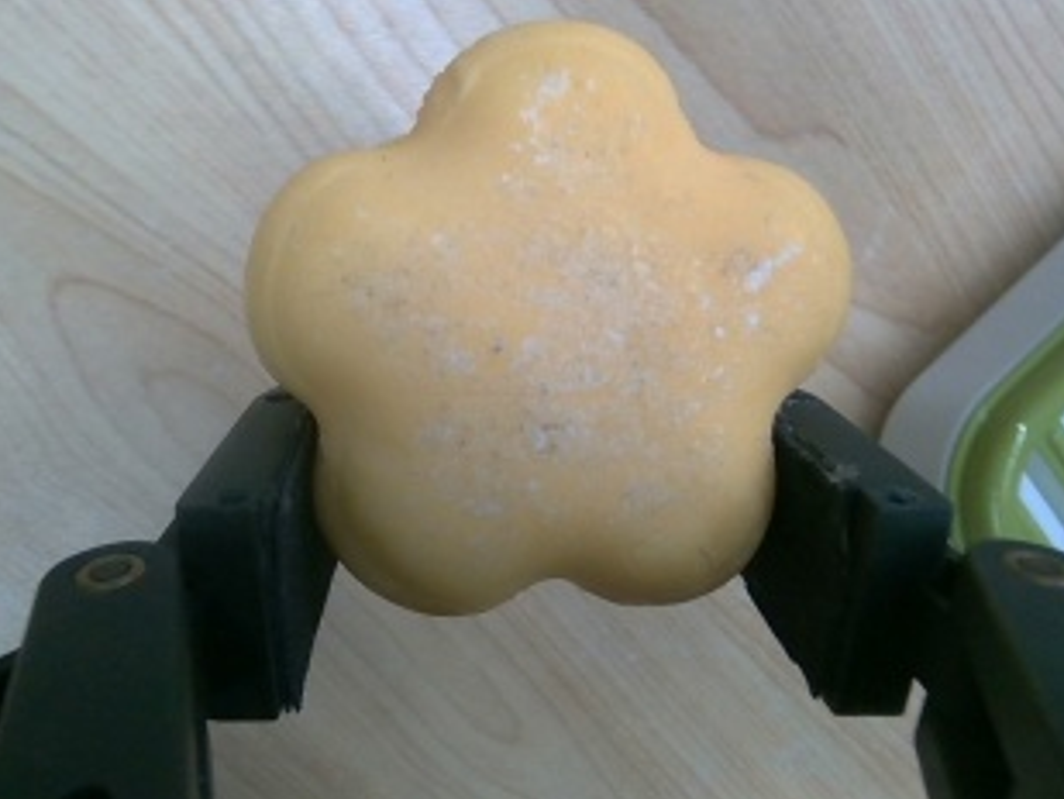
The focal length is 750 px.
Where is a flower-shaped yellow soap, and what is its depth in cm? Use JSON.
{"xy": [545, 294], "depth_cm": 7.0}
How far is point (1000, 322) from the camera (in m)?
0.137
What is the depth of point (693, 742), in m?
0.166
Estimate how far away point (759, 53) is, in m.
0.145
